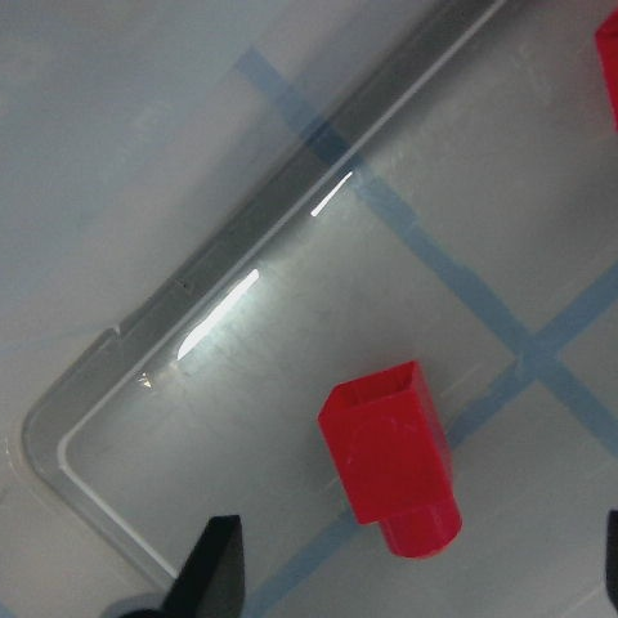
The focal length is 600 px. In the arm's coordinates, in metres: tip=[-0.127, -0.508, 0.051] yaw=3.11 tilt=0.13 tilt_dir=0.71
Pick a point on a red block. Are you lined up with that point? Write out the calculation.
Red block: at (380, 428)
Going straight down, the gripper lands at: (421, 498)
Gap right in the picture ≈ -0.013 m
Gap up in the picture ≈ 0.022 m
Picture right, in the arm's axes = (cos(yaw), sin(yaw)) = (cos(3.11), sin(3.11)) = (-1.000, 0.032)
Picture up, in the arm's axes = (-sin(yaw), cos(yaw)) = (-0.032, -1.000)
Move = gap right * picture right + gap up * picture up = -0.013 * (-1.000, 0.032) + 0.022 * (-0.032, -1.000) = (0.012, -0.022) m
Goal = tip + move = (-0.127, -0.508) + (0.012, -0.022) = (-0.115, -0.530) m
Distance to move = sqrt(0.012^2 + (-0.022)^2) = 0.025 m
Lined up (within 0.02 m)? 0.025 >= 0.02, so no
